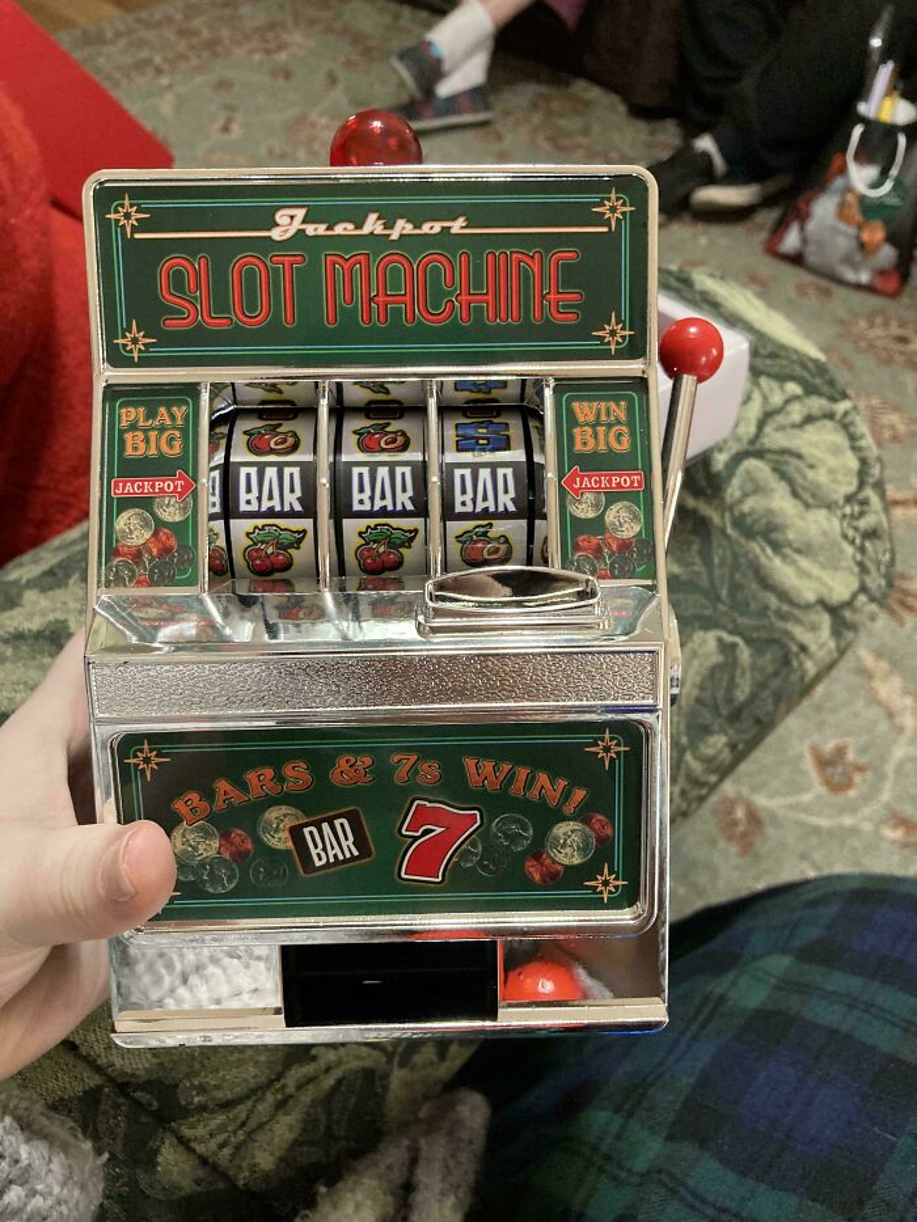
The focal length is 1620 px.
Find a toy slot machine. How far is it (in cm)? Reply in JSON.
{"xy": [387, 597], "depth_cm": 34.5}
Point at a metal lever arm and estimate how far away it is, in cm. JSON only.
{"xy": [685, 373], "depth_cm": 36.7}
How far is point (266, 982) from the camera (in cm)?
35.1
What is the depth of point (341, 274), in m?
0.35
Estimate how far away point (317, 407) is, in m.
0.37
